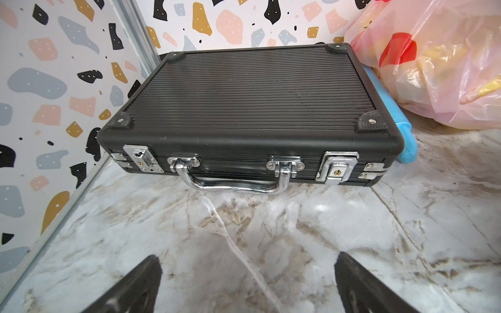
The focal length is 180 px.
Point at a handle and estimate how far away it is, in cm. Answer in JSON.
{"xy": [240, 186], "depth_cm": 18.1}
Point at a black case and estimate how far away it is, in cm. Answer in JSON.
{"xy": [239, 108], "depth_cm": 18.2}
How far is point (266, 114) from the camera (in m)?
0.171
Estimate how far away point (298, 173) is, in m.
0.166
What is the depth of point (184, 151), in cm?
16.4
